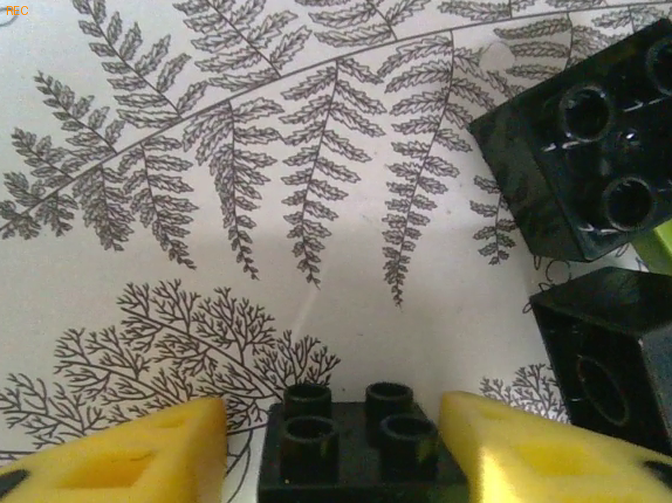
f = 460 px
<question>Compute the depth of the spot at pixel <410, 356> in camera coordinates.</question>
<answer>9.7 centimeters</answer>
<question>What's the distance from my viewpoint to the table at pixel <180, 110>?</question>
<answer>9.0 centimeters</answer>
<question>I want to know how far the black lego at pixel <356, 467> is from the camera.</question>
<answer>7.0 centimeters</answer>
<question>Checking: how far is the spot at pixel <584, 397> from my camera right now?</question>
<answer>9.0 centimeters</answer>
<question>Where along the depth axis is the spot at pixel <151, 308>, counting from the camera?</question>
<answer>9.2 centimeters</answer>
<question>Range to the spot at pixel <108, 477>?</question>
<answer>7.2 centimeters</answer>
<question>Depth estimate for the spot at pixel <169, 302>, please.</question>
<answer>9.2 centimeters</answer>
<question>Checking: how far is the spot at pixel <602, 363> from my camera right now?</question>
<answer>7.9 centimeters</answer>
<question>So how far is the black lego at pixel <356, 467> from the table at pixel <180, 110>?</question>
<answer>7.3 centimeters</answer>
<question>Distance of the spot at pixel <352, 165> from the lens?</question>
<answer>9.3 centimeters</answer>
